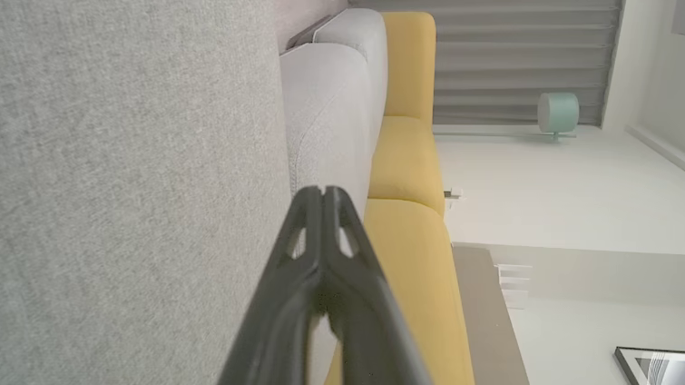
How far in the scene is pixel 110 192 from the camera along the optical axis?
0.155 metres

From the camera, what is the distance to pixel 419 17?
2749 millimetres

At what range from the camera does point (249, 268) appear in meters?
0.290

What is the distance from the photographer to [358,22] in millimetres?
2072

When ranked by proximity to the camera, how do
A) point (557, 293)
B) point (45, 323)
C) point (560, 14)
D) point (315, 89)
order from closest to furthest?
point (45, 323), point (315, 89), point (557, 293), point (560, 14)

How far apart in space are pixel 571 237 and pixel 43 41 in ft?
7.700

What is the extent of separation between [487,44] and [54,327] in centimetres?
371.6

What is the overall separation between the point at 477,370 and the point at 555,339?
71.2cm

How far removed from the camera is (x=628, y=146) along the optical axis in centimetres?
328.1

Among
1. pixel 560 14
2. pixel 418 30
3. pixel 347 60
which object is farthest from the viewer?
pixel 560 14

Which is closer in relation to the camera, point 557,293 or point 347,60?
point 347,60

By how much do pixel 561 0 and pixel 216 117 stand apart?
371.6 cm

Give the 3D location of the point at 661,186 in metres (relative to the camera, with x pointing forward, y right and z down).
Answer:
(2.642, 1.860, -0.035)

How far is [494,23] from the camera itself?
337.0cm

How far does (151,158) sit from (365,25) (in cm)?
202.4

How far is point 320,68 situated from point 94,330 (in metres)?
1.033

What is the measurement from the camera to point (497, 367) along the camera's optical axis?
140.3 centimetres

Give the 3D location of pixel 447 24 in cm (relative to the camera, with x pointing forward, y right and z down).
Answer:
(341.0, 81.6, -129.6)

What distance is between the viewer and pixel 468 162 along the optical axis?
301.3 centimetres

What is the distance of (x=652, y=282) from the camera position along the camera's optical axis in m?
2.077

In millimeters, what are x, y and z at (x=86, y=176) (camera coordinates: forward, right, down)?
(144, -85, -5)

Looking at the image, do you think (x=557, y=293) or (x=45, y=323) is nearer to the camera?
(x=45, y=323)

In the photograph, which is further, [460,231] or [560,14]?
[560,14]
